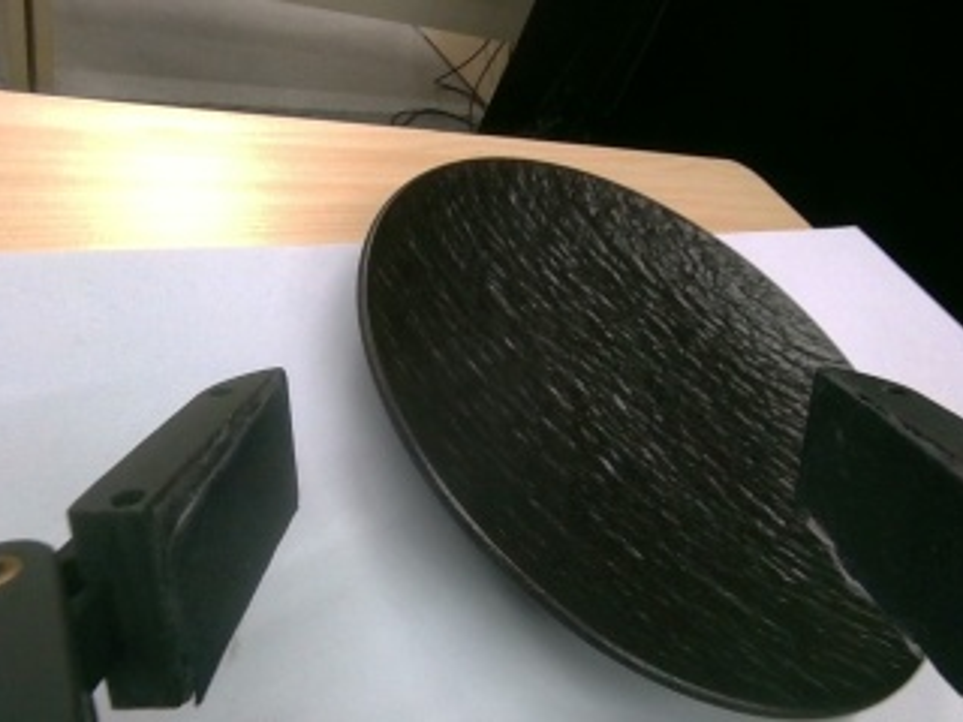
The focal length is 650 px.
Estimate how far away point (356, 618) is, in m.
0.14
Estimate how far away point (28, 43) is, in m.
1.13
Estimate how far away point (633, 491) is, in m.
0.19
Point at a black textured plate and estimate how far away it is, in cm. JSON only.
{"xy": [594, 353], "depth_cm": 22.4}
